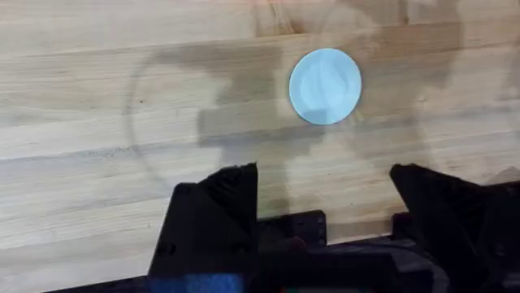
For the blue plate at (326, 76), is its width over 60 mm? Write 1 for yes and 0 for no. Answer: 1
How far off is the blue plate at (326, 76) from whoever took this picture? Answer: About 455 mm
